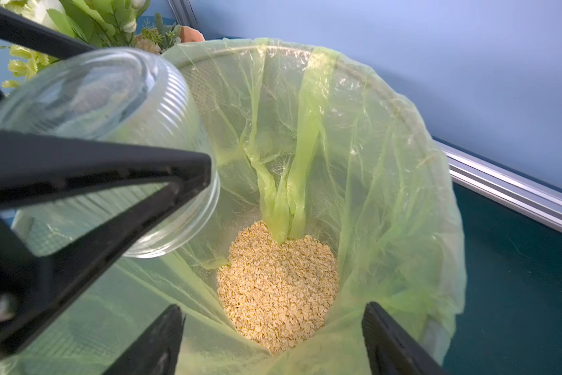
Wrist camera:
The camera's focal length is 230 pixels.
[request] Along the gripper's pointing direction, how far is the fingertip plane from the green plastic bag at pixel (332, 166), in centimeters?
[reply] 16.1
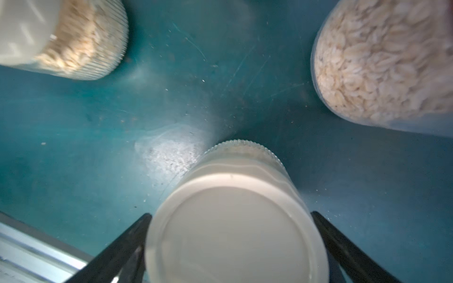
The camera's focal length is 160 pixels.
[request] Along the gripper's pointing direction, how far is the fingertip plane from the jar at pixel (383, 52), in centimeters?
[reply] 1.0
